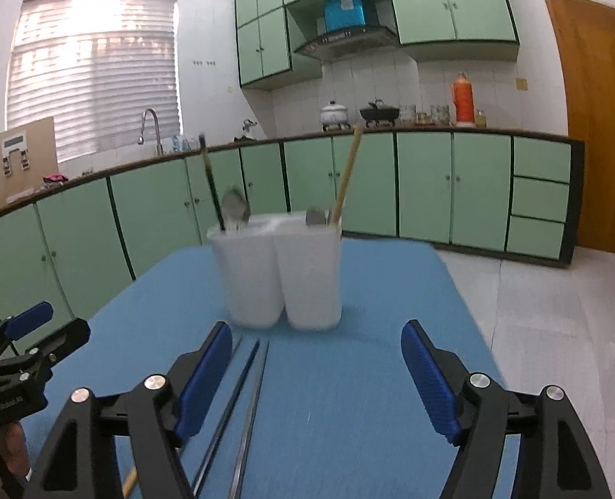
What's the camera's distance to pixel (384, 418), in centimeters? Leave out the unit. 19.6
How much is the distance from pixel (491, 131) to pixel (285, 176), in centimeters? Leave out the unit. 157.9
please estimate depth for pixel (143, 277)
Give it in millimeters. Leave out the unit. 520
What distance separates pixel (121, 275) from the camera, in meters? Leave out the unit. 1.318
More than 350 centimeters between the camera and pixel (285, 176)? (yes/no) no
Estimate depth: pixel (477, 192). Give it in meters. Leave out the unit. 1.425
